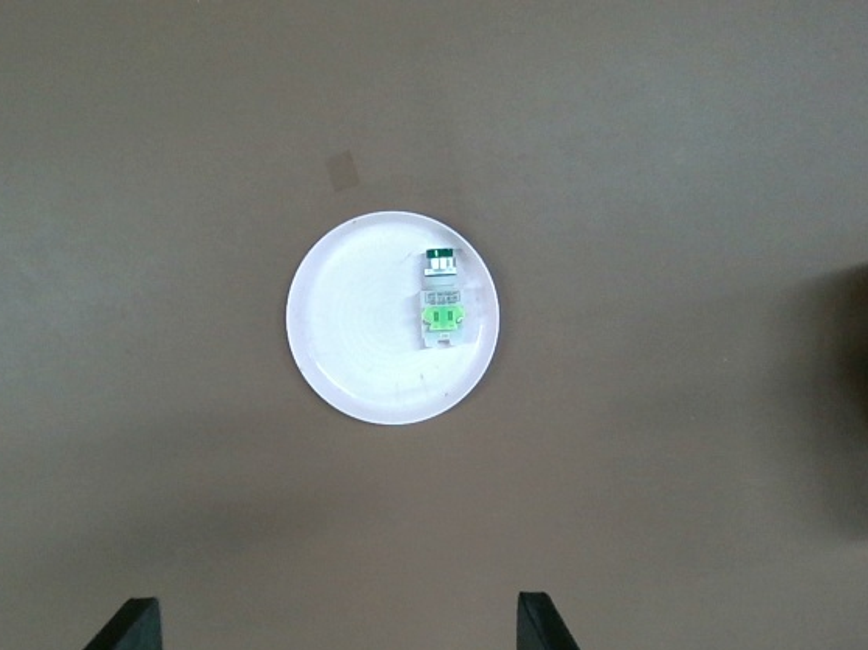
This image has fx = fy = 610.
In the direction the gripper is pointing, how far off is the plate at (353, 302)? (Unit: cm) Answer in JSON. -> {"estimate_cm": 38.4}
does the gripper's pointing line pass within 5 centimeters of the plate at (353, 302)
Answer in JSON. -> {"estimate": false}
